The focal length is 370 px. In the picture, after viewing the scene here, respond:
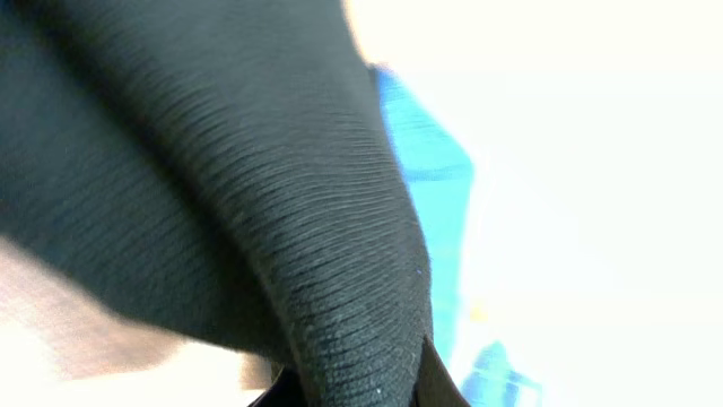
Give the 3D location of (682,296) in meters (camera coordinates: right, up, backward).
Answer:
(0.460, -0.133, -0.521)

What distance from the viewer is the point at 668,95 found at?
396 mm

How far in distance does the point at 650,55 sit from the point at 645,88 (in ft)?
0.111

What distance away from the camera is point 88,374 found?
0.630 ft

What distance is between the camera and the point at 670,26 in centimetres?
37.9

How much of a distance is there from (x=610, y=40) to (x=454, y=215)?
0.830 ft

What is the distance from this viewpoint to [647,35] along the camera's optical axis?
38.5 cm

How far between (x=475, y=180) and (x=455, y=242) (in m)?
0.082

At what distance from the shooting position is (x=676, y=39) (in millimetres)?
380

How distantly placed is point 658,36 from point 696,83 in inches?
2.50

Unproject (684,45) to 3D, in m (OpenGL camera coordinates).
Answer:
(0.335, 0.165, -0.379)

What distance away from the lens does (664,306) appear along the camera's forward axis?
1.743ft

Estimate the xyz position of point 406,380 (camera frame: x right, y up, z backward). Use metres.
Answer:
(0.007, -0.030, -0.062)

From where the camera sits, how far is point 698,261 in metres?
0.494

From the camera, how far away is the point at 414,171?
1.165ft

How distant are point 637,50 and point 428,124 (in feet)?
0.806

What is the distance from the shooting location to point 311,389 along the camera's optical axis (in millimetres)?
59
